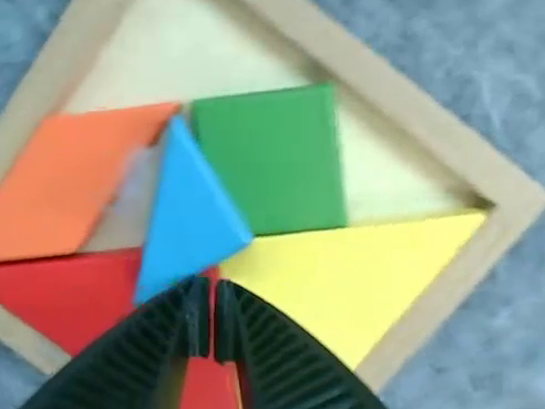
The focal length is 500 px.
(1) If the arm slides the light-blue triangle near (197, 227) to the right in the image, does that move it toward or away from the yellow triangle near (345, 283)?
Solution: toward
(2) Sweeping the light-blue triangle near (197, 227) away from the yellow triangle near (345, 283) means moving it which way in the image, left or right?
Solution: left
